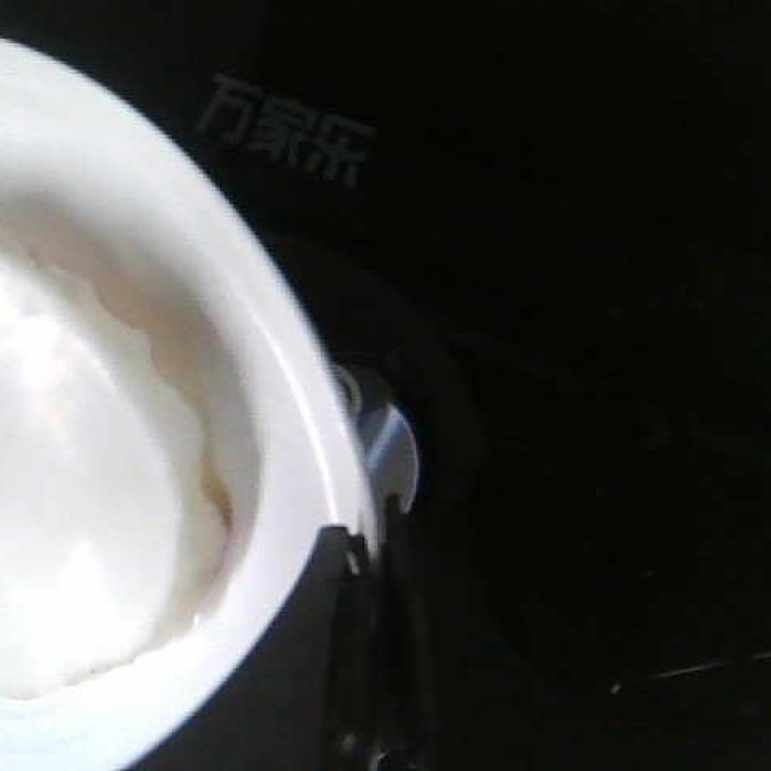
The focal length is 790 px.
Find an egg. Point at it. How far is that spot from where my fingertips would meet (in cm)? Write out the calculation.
Where the fingertips would meet: pixel (380, 583), depth: about 11.7 cm
Egg: pixel (37, 529), depth: about 12.0 cm
Ahead = object depth - fingertip depth = 12.0 - 11.7 = 0.3 cm
Right of the fingertips: about -5.2 cm
Down from the fingertips: about -0.7 cm
Straight-line distance = sqrt(ahead^2 + right^2 + down^2) = sqrt(0.3^2 + (-5.2)^2 + (-0.7)^2) = 5.3 cm
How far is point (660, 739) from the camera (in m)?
0.164
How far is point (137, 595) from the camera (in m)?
0.118
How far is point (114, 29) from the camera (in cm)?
20.8
